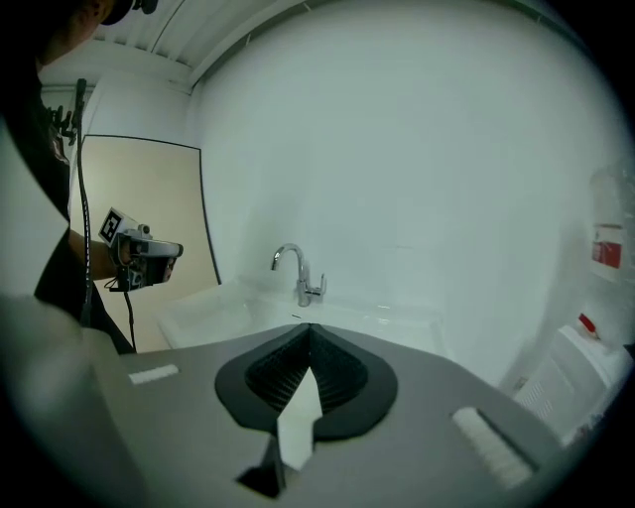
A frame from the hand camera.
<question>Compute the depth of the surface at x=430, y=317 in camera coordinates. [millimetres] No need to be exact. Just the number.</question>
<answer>440</answer>
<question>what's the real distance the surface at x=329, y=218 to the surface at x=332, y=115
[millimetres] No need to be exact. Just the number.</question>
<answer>428</answer>
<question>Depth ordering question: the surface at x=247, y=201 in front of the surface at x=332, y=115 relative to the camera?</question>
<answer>no</answer>
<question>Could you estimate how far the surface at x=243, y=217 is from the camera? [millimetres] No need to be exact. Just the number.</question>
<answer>779</answer>
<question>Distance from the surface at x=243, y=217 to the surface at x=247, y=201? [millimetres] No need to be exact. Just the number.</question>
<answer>92</answer>
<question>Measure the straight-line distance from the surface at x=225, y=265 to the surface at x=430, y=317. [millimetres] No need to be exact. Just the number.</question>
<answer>1150</answer>
